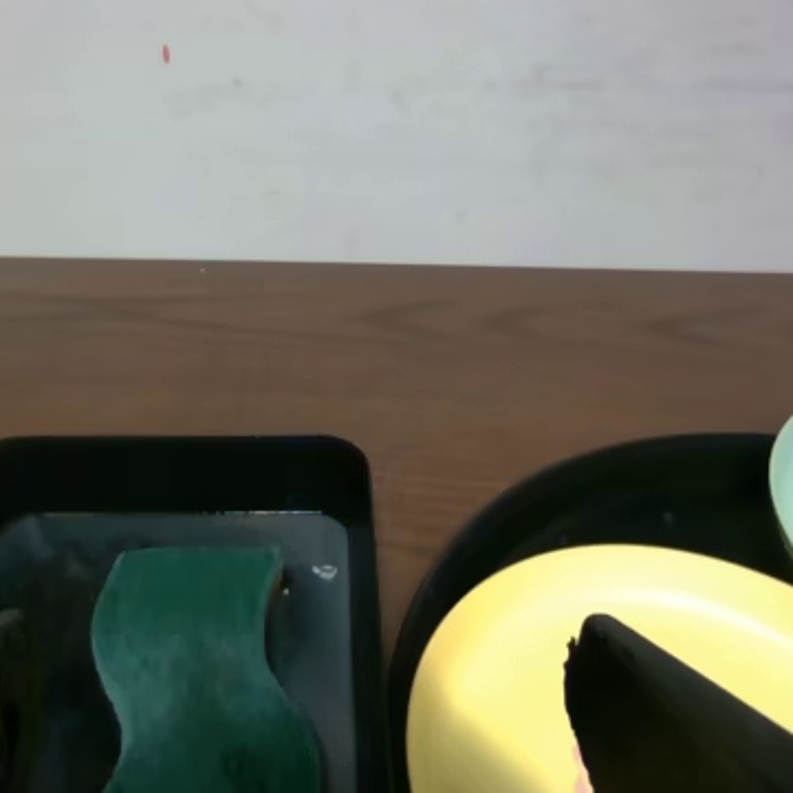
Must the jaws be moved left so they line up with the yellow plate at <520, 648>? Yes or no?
No

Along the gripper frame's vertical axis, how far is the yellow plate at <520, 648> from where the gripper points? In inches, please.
Down 5.1 in

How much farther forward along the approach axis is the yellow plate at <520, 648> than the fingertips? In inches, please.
5.0 in

